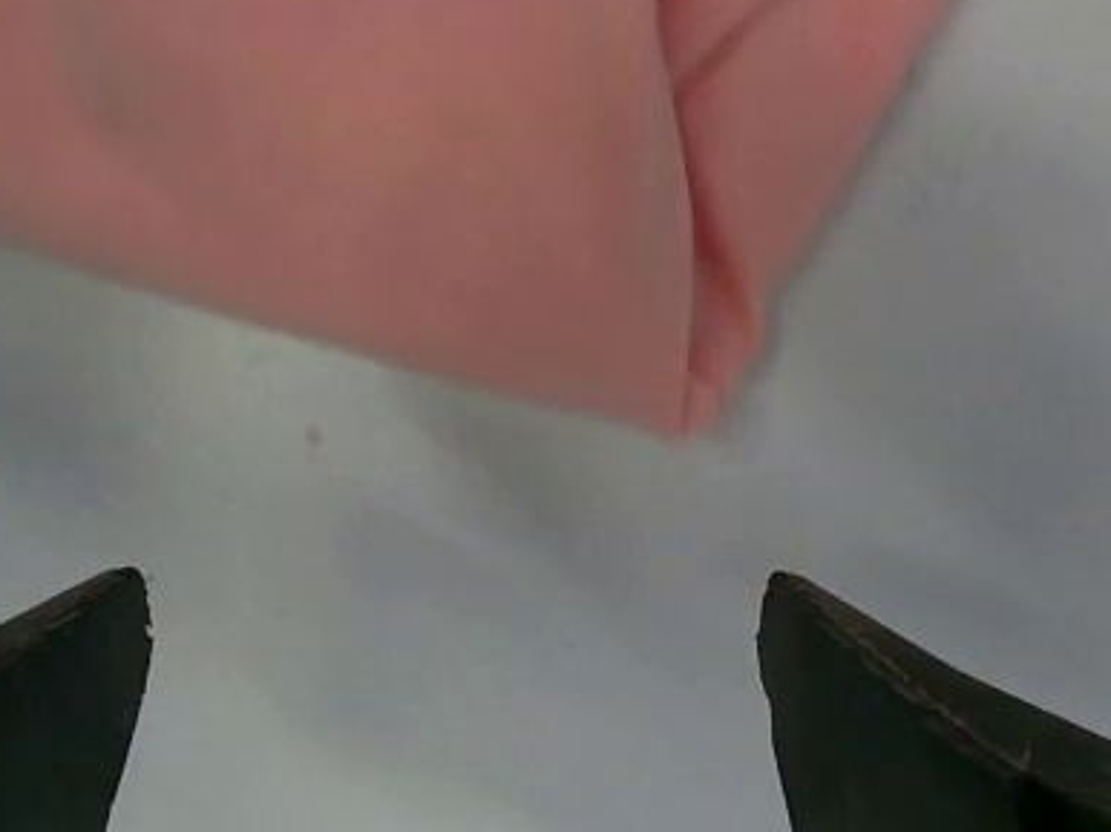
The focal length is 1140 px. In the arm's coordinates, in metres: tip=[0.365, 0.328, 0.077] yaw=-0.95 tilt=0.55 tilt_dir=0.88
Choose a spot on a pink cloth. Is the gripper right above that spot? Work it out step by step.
Pink cloth: pixel (482, 76)
Spot straight below the gripper: (515, 448)
Gap right in the image ≈ 0.002 m
Gap up in the image ≈ 0.065 m
Image right, in the arm's axes = (cos(yaw), sin(yaw)) = (cos(-0.95), sin(-0.95)) = (0.582, -0.813)
Image up, in the arm's axes = (-sin(yaw), cos(yaw)) = (0.813, 0.582)
Move = gap right * image right + gap up * image up = 0.002 * (0.582, -0.813) + 0.065 * (0.813, 0.582) = (0.054, 0.036) m
New position = tip + move = (0.365, 0.328) + (0.054, 0.036) = (0.419, 0.364) m
Length of the move = sqrt(0.054^2 + 0.036^2) = 0.065 m
Lined up (within 0.02 m)? 0.065 >= 0.02, so no
